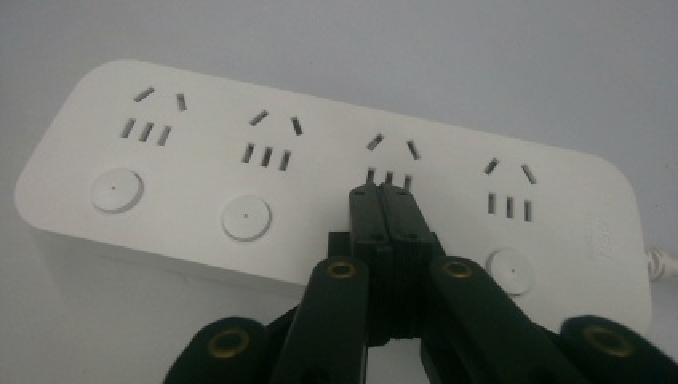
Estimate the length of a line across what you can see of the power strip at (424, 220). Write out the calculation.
Actual span ≈ 20.0 cm
Opposite edges: (42, 142), (645, 266)
Span in pixels = √((645 − 42)² + (266 − 142)²) = 616 px
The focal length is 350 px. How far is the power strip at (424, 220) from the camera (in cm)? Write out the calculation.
Depth = focal length × actual span ÷ span in pixels = 350 × 20.0 ÷ 616 = 11.4 cm
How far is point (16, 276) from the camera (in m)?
0.127
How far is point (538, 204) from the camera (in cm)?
11.6
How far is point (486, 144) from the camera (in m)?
0.124
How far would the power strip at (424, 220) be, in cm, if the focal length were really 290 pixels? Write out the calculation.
Depth = focal length × actual span ÷ span in pixels = 290 × 20.0 ÷ 616 = 9.4 cm
